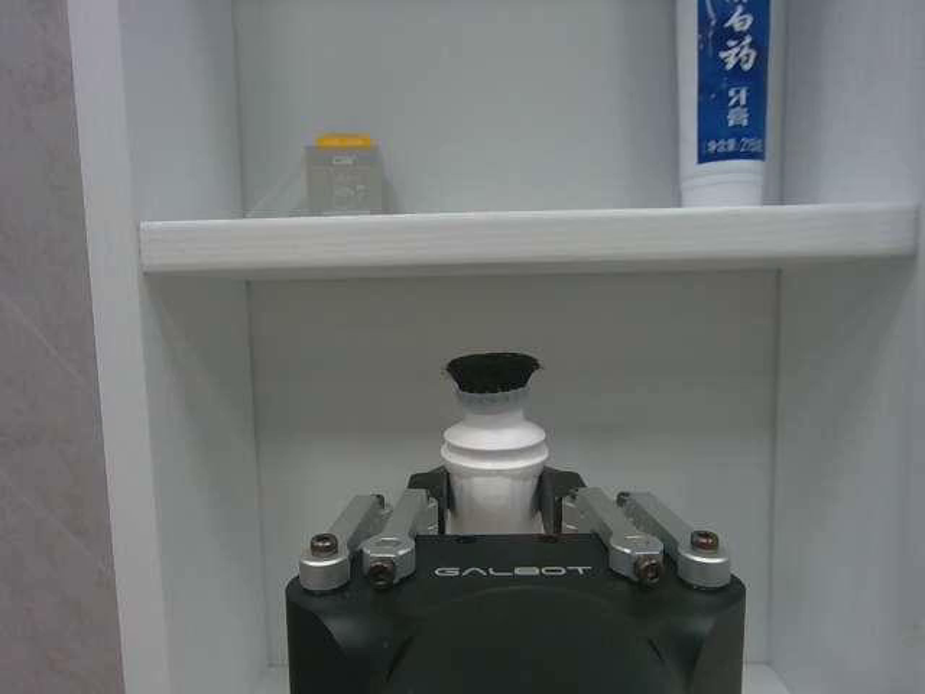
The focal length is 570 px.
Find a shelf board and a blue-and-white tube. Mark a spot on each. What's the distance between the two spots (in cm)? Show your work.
Shelf board: pixel (519, 240), depth ≈ 19.2 cm
Blue-and-white tube: pixel (723, 101), depth ≈ 23.1 cm
Offset in the image plane ≈ 10.9 cm
Depth offset = 23.1 − 19.2 = 3.9 cm
Straight-line distance = √(offset in the image plane² + depth offset²) = √(10.9² + 3.9²) = 11.6 cm
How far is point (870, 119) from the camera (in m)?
0.205
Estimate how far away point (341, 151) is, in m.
0.242
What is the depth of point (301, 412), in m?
0.288
